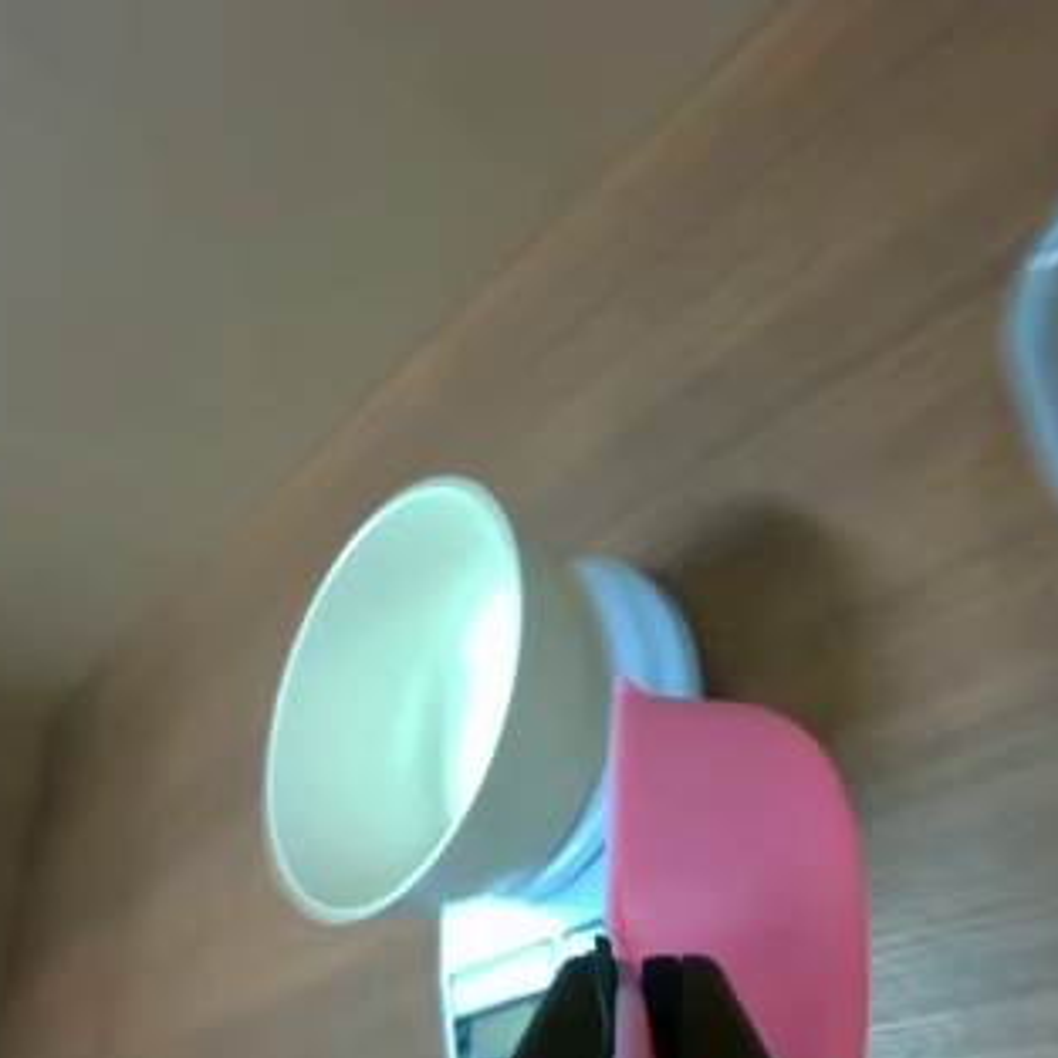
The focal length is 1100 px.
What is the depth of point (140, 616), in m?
0.961
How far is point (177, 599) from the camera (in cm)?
91.6
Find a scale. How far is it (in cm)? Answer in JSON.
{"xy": [525, 927], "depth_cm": 43.3}
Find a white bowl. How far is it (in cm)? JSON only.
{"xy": [441, 711], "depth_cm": 48.7}
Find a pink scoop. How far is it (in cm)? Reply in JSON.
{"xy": [735, 833], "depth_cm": 13.7}
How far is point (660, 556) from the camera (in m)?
0.477
